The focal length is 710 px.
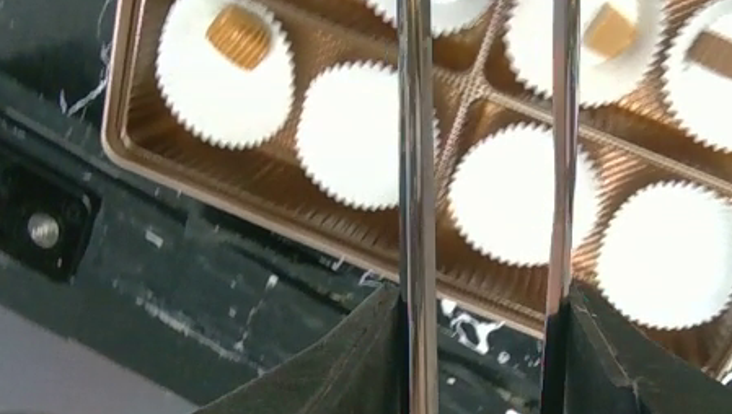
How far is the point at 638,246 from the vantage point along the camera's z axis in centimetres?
32.9

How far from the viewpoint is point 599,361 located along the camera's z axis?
0.308ft

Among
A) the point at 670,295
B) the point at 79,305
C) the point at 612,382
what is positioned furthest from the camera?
the point at 79,305

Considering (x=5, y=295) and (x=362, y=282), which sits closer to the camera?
(x=362, y=282)

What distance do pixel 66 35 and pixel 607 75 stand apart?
0.296 meters

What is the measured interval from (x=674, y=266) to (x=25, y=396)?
17.82 inches

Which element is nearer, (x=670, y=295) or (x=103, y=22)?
(x=670, y=295)

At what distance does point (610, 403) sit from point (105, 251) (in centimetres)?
43.4

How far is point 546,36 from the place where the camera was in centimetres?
30.7

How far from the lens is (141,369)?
49.8 cm

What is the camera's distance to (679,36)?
0.292 meters

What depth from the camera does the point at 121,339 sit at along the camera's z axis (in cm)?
49.3

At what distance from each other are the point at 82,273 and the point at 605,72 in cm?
34.9

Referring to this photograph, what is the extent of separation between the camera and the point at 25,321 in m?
0.514

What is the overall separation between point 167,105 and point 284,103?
0.063m

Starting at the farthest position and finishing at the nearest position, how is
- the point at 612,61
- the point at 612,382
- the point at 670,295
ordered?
the point at 670,295 > the point at 612,61 > the point at 612,382

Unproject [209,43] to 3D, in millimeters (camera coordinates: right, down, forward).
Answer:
(-73, -79, 359)

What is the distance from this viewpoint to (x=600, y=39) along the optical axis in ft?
1.001

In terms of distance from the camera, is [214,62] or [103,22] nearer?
[214,62]

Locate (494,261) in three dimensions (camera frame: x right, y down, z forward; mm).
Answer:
(66, 28, 356)

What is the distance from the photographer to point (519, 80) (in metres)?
0.313

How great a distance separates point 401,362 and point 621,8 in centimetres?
22.8

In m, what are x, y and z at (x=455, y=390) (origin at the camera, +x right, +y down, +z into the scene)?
(0.056, 0.113, 0.432)
